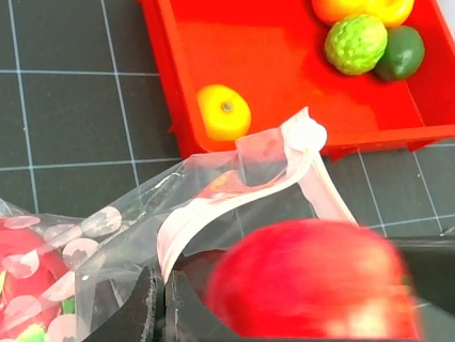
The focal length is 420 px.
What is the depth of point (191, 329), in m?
0.090
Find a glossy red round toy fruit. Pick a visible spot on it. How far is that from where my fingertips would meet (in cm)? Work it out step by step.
Where the fingertips would meet: pixel (164, 280), depth ≈ 14.9 cm
Glossy red round toy fruit: pixel (307, 279), depth ≈ 14.6 cm
Ahead = object depth - fingertip depth = 14.6 - 14.9 = -0.3 cm
Right of the fingertips ≈ 5.0 cm
Down from the fingertips ≈ -0.1 cm
Straight-line distance = √(ahead² + right² + down²) = √((-0.3)² + 5.0² + (-0.1)²) = 5.0 cm
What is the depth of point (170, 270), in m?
0.137
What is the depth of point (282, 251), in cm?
15.8
